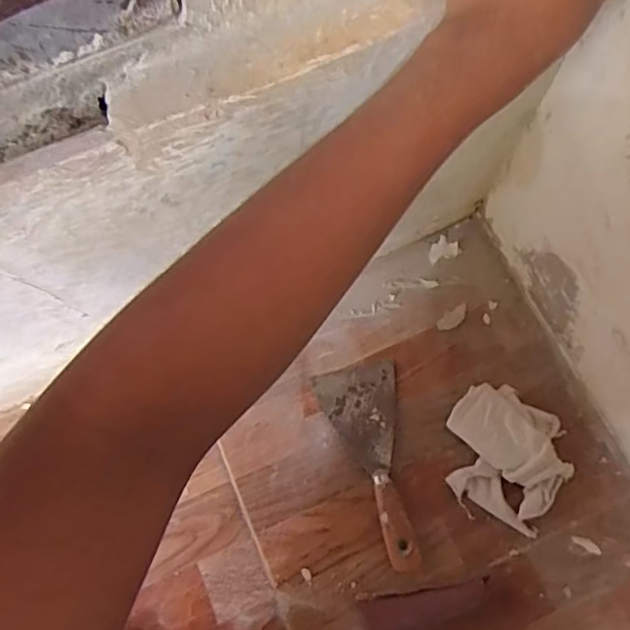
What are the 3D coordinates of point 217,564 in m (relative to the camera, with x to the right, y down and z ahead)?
(-0.093, 0.239, 0.556)

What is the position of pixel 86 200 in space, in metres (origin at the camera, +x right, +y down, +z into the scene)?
(-0.132, -0.066, 0.336)

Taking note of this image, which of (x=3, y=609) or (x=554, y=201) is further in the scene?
(x=554, y=201)

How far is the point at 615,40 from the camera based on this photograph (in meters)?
0.363

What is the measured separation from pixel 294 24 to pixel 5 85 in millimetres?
153

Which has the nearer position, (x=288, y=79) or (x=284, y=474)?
(x=288, y=79)

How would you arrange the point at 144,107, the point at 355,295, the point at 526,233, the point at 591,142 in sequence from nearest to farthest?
the point at 144,107 → the point at 591,142 → the point at 526,233 → the point at 355,295

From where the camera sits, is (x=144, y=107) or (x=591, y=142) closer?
(x=144, y=107)

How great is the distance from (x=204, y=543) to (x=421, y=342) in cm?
29.8

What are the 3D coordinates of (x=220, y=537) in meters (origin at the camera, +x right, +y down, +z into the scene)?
(-0.092, 0.216, 0.565)

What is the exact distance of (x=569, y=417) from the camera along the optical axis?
586mm

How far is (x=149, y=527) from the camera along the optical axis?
232 millimetres

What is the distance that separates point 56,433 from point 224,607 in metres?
0.390

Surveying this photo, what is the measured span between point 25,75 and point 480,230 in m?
0.485

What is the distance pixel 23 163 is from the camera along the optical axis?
0.302m

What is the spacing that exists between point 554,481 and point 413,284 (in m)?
0.240

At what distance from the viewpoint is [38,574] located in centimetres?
19.5

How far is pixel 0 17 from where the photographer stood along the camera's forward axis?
26.0 cm

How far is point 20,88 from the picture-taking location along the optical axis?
0.294 metres

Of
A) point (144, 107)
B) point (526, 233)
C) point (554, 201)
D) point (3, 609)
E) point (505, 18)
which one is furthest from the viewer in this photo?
point (526, 233)

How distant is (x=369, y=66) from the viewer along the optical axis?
1.093ft

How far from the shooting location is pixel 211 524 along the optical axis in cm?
56.9

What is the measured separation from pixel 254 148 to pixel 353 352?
1.009ft
